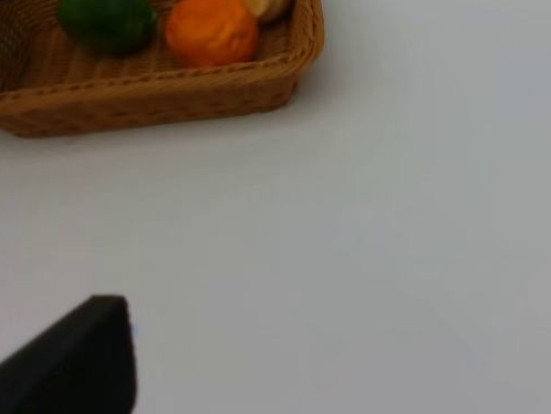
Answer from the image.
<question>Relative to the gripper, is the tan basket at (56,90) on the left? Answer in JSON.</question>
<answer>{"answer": true}</answer>
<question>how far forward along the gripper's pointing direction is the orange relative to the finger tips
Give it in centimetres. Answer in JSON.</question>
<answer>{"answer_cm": 42.8}</answer>
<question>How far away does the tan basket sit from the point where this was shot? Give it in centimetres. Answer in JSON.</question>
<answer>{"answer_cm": 48.2}</answer>
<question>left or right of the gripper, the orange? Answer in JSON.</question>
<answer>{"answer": "left"}</answer>
